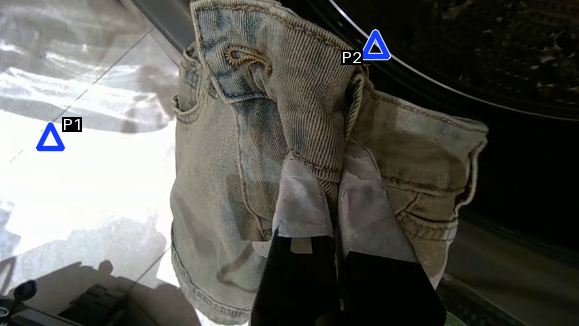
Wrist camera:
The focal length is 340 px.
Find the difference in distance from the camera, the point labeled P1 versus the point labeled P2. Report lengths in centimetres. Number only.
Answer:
34.2
